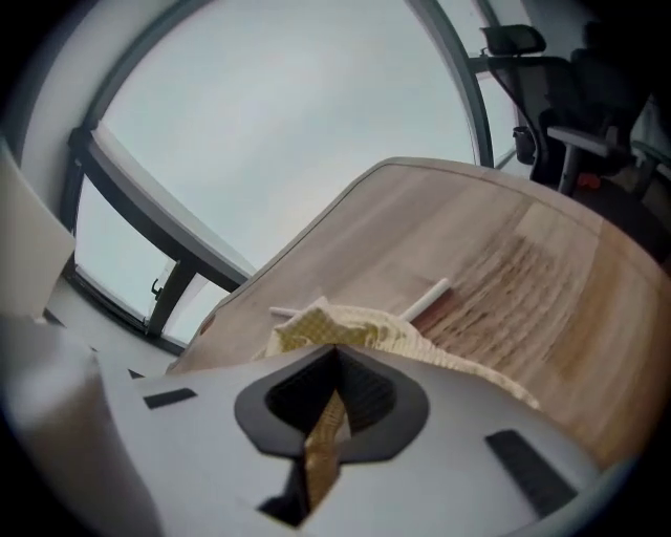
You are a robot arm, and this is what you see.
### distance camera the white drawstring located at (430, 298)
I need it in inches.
5 inches.

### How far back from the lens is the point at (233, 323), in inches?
12 inches.

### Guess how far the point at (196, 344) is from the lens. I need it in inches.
15 inches.

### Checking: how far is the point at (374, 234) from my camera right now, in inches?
8 inches.

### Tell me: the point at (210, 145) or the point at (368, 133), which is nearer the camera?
The point at (210, 145).

